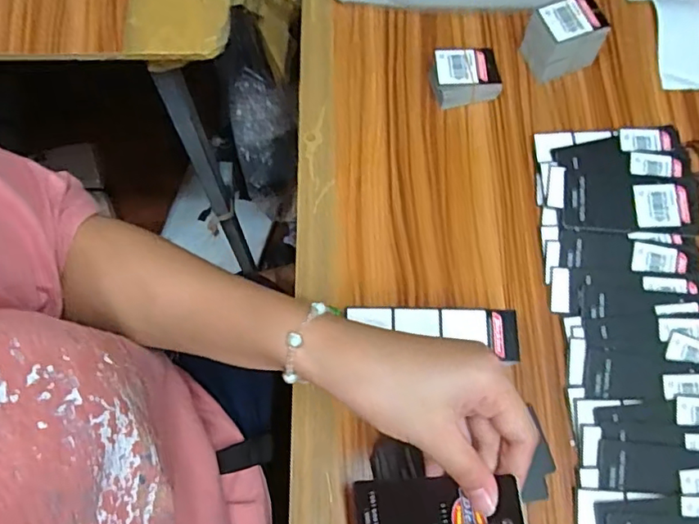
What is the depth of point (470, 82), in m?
0.45
